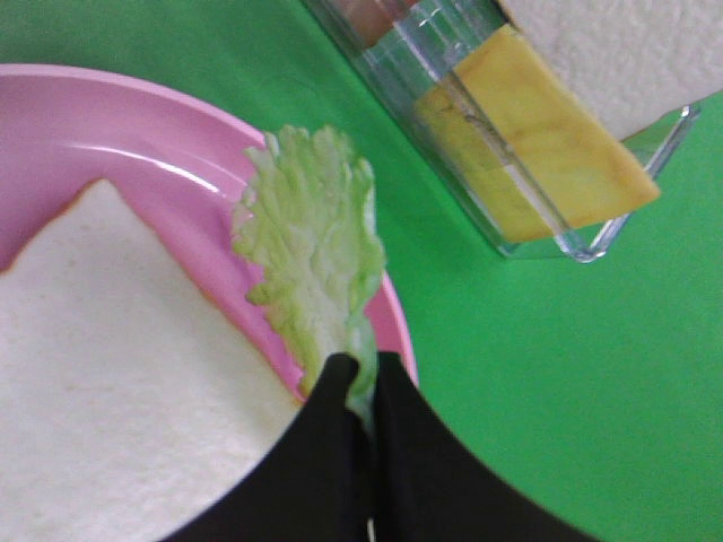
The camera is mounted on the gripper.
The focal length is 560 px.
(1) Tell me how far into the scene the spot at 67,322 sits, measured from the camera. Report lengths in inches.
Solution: Approximately 6.2 in.
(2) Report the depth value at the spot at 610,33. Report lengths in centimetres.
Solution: Approximately 27.0 cm.
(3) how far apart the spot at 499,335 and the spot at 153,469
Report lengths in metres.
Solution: Approximately 0.164 m.
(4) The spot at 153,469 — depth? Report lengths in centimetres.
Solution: Approximately 16.0 cm.
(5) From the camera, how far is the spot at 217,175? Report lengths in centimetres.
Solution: Approximately 19.9 cm.
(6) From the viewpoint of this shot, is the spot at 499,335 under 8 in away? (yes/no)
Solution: No.
